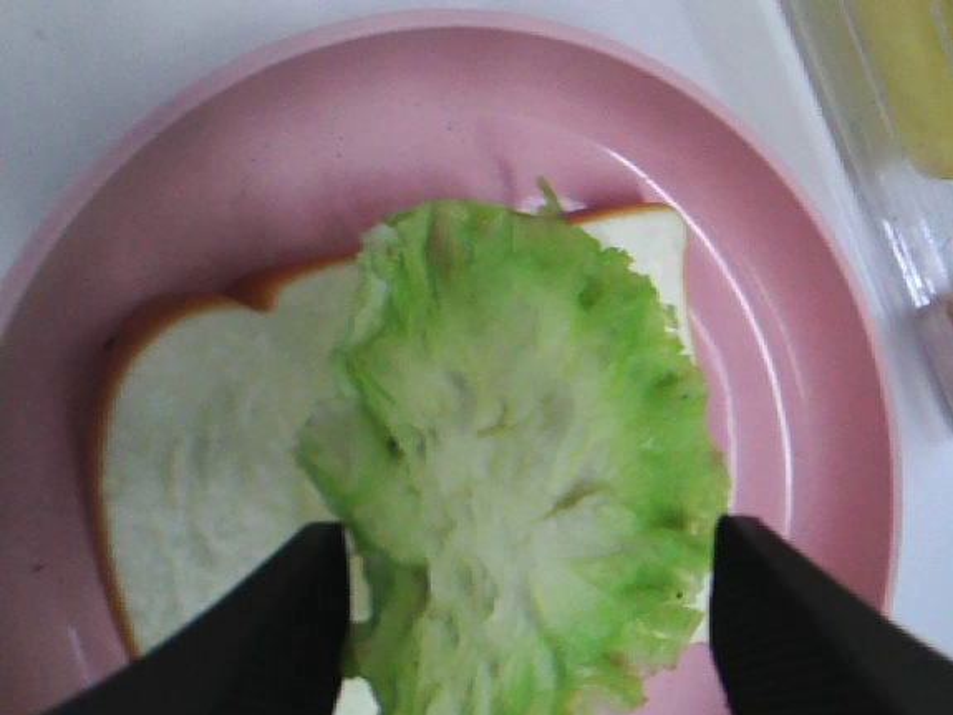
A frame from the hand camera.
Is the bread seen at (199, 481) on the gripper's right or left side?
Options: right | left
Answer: left
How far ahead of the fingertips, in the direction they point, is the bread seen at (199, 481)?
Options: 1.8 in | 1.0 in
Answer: 1.0 in
